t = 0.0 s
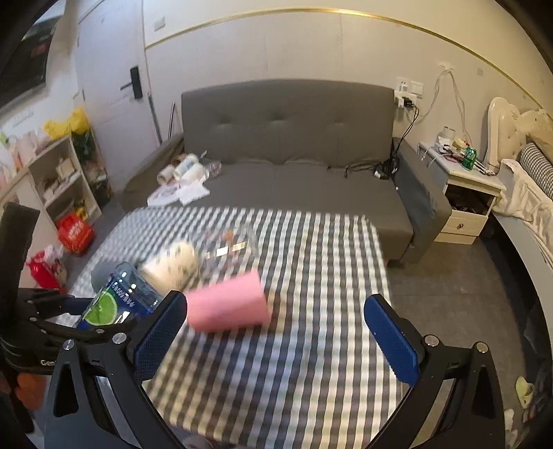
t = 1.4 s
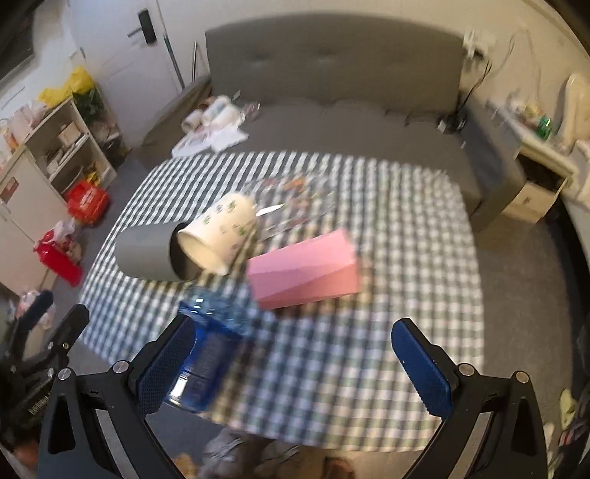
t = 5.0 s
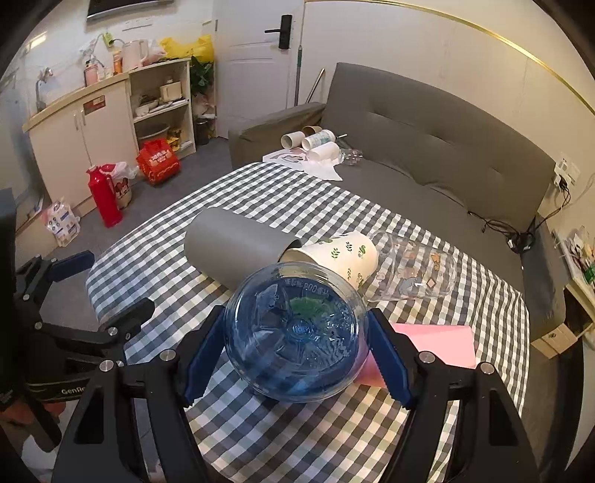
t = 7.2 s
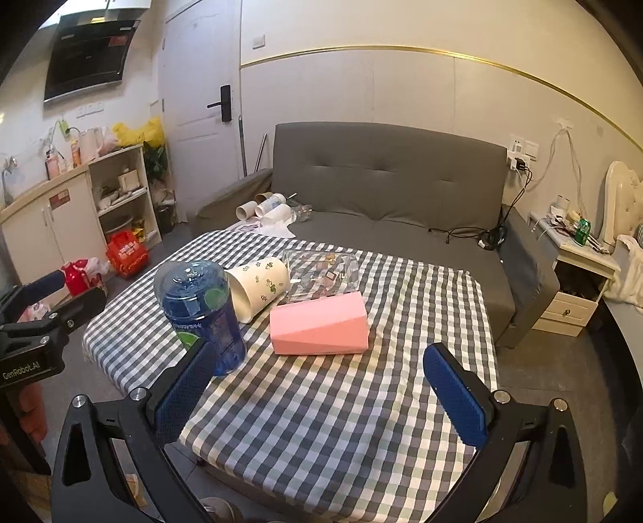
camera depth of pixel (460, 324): 0.294m
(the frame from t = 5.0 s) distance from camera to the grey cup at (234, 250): 0.185m
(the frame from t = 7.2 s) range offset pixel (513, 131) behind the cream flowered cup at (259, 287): 0.472m
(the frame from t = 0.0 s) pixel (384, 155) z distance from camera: 0.944m
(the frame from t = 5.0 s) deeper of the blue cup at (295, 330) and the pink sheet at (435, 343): the pink sheet
